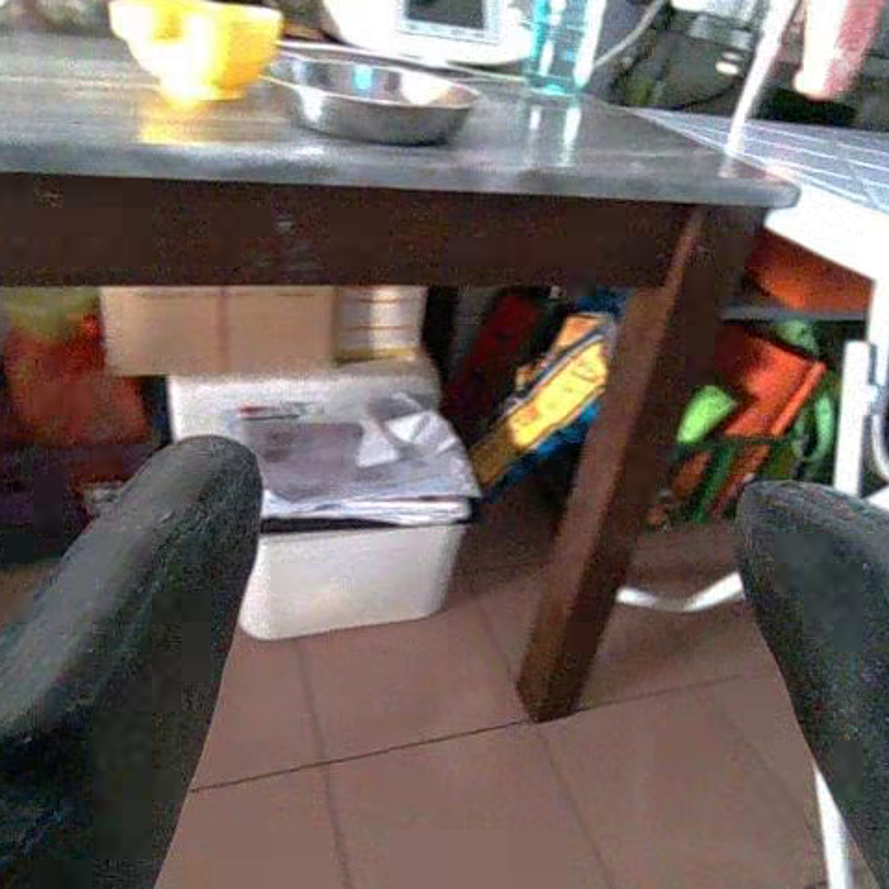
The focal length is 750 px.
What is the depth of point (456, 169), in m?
0.50
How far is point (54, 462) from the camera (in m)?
1.05
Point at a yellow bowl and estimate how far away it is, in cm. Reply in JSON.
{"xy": [202, 47], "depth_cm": 52.5}
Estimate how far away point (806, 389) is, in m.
1.17
